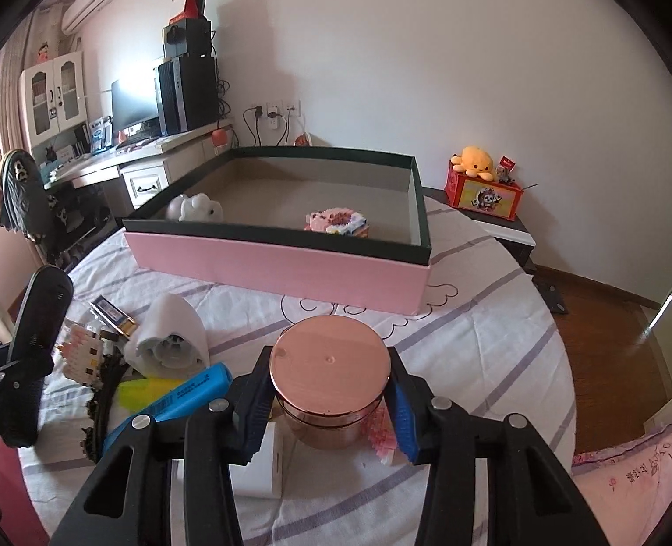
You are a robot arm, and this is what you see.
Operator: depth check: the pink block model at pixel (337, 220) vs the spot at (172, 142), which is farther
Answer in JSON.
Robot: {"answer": "spot at (172, 142)"}
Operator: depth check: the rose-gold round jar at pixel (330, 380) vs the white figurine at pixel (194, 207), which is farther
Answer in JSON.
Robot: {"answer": "white figurine"}
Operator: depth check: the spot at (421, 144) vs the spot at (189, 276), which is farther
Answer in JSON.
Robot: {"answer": "spot at (421, 144)"}
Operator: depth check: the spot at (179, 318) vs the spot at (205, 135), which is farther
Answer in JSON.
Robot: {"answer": "spot at (205, 135)"}
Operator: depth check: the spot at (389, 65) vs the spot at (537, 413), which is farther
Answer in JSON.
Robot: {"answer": "spot at (389, 65)"}
